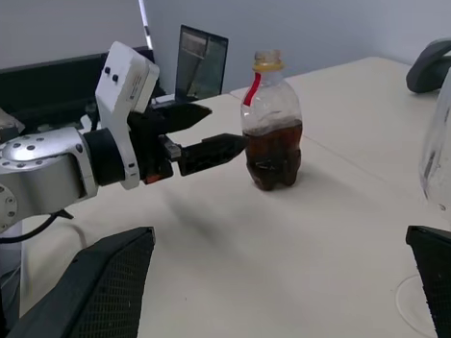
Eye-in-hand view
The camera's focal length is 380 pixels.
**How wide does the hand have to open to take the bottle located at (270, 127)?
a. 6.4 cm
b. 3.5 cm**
a.

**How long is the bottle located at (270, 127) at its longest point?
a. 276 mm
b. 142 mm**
b.

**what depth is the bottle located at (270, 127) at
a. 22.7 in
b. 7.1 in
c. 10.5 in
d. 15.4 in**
d.

